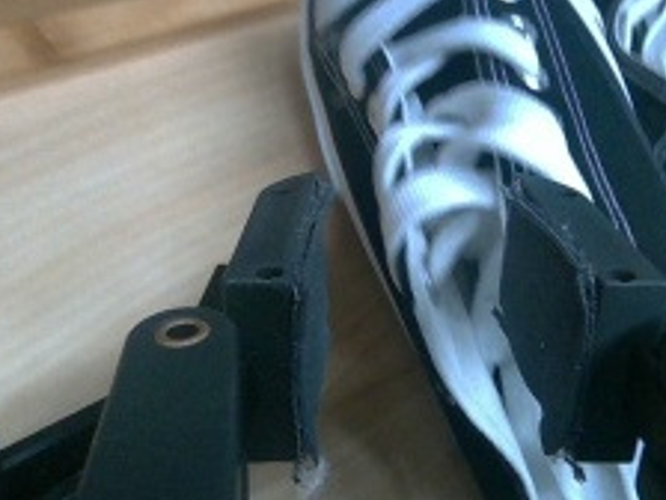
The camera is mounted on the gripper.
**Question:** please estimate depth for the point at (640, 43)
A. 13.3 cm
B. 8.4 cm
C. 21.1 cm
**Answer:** C. 21.1 cm

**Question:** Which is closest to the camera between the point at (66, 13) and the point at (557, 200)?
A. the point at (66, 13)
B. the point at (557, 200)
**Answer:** B. the point at (557, 200)

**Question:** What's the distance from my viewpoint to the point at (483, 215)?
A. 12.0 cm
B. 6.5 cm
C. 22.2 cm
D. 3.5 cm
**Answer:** A. 12.0 cm

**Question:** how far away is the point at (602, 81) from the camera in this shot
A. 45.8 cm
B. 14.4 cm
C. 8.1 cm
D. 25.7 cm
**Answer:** B. 14.4 cm

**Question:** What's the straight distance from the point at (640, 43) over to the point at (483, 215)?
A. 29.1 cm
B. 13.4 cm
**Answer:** B. 13.4 cm

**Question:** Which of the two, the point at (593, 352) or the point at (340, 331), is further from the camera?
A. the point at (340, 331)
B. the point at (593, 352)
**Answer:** A. the point at (340, 331)

